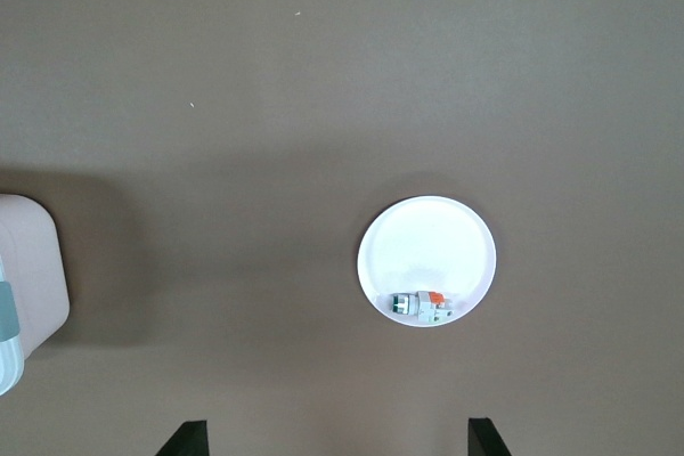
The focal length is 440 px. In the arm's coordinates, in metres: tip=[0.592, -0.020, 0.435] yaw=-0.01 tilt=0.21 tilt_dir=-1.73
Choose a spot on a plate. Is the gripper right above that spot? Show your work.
Plate: at (429, 243)
Going straight down, the gripper lands at: (365, 202)
Error right in the image ≈ 0.085 m
Error up in the image ≈ -0.055 m
Image right, in the arm's axes = (cos(yaw), sin(yaw)) = (cos(-0.01), sin(-0.01)) = (1.000, -0.010)
Image up, in the arm's axes = (-sin(yaw), cos(yaw)) = (0.010, 1.000)
Move = error right · image right + error up · image up = 0.085 · (1.000, -0.010) + (-0.055) · (0.010, 1.000) = (0.084, -0.056) m
Target = tip + move = (0.592, -0.020) + (0.084, -0.056) = (0.676, -0.076) m
Length of the move = √(0.084² + (-0.056)²) = 0.101 m
Lined up (within 0.02 m)? 0.101 ≥ 0.02, so no
